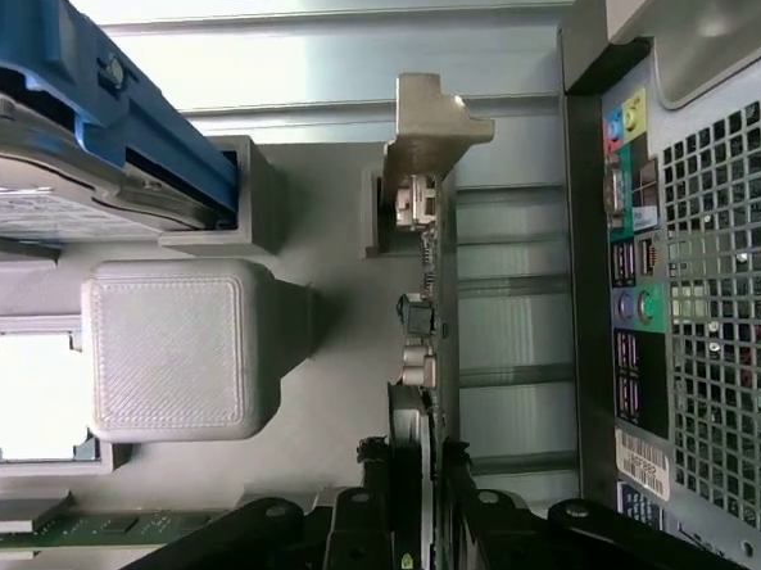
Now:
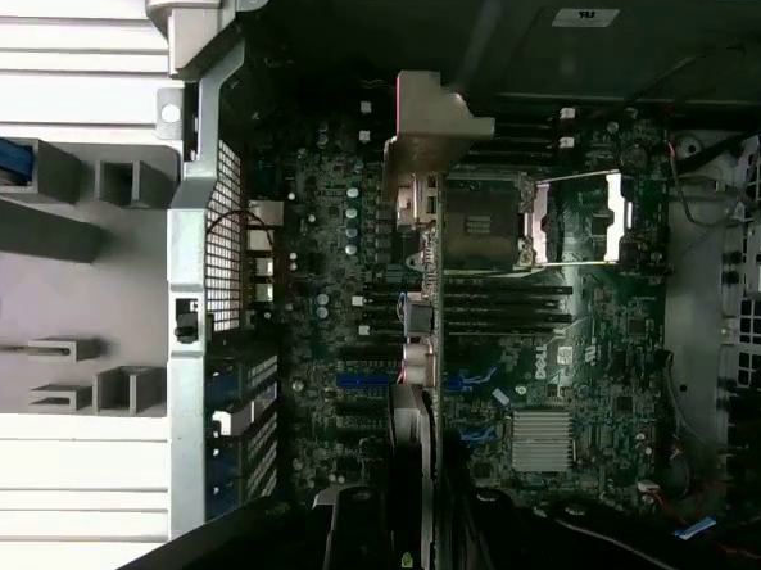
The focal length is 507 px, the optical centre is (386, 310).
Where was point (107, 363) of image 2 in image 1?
hidden
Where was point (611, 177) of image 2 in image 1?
out of view
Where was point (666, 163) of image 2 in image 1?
out of view
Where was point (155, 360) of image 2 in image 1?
hidden
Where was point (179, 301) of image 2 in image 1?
out of view
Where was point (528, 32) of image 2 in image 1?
out of view
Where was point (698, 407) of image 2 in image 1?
out of view
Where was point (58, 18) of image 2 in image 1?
out of view
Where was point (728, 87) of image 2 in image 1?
out of view
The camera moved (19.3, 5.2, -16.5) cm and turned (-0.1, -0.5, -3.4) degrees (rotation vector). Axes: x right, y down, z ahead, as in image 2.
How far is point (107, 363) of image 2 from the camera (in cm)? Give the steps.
In image 1: hidden, so can't triangulate
Estimated depth ≈ 38.3 cm
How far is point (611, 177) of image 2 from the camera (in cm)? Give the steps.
In image 1: out of view, so can't triangulate
Estimated depth ≈ 32.4 cm
